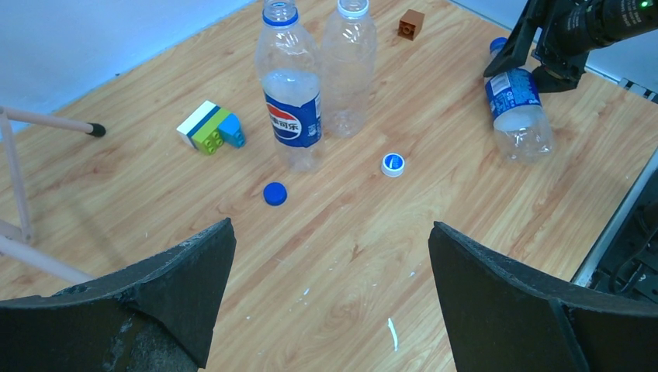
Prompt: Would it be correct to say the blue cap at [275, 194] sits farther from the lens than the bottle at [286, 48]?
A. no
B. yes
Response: B

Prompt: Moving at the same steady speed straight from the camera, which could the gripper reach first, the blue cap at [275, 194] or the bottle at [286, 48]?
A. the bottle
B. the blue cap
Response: A

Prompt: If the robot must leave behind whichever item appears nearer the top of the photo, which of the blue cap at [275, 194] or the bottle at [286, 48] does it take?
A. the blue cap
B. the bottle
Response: A

